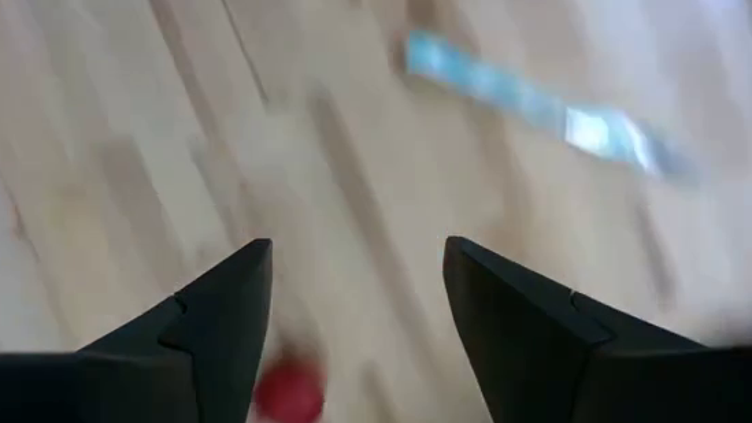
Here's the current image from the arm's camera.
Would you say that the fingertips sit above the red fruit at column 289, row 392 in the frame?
Yes.
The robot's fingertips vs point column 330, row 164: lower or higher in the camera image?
The robot's fingertips are lower in the camera image.
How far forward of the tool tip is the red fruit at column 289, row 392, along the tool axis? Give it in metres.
Looks like 0.118 m.
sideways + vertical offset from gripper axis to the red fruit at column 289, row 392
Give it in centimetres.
Move 3.2 cm to the left and 16.2 cm down.
